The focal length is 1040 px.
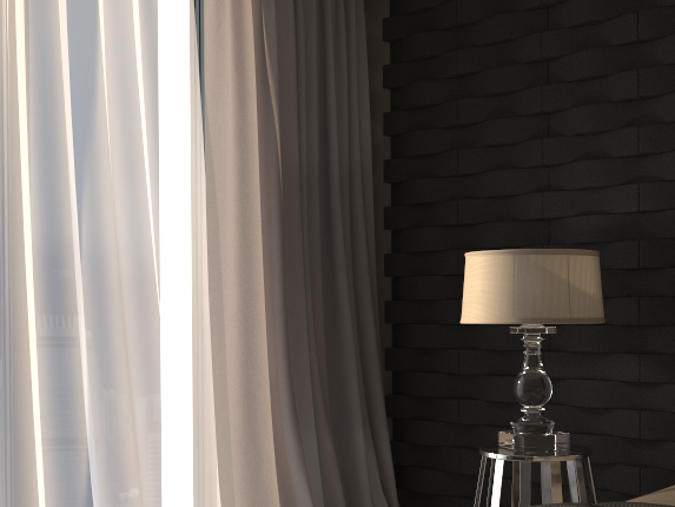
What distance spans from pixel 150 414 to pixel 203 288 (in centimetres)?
50

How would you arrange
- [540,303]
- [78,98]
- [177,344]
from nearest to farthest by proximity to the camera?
[540,303] < [78,98] < [177,344]

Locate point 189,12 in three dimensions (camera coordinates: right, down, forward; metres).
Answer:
(-0.51, -0.84, 3.72)

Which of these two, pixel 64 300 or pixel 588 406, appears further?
pixel 588 406

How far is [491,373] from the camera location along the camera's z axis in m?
4.02

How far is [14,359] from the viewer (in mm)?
3011

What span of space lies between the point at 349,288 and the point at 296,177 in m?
0.55

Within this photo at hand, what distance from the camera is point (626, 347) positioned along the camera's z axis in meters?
3.62

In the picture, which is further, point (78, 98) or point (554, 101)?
point (554, 101)

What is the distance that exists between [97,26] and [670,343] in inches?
84.4

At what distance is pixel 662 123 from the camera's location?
140 inches

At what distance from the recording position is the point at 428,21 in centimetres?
433

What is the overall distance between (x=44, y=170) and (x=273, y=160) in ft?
3.19

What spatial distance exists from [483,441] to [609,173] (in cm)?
115

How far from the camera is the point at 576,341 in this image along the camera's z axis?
373 cm

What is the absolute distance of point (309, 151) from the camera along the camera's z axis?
13.8 ft

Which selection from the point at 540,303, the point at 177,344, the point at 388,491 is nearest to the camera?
the point at 540,303

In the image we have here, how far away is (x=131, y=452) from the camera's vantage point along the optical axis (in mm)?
3367

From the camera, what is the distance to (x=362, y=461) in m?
4.08

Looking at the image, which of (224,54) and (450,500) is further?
(450,500)

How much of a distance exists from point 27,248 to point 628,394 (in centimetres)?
206

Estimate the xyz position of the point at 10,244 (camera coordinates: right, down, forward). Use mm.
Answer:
(-925, -22, 3015)

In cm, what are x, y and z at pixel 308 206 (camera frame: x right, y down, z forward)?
(-11, -18, 417)
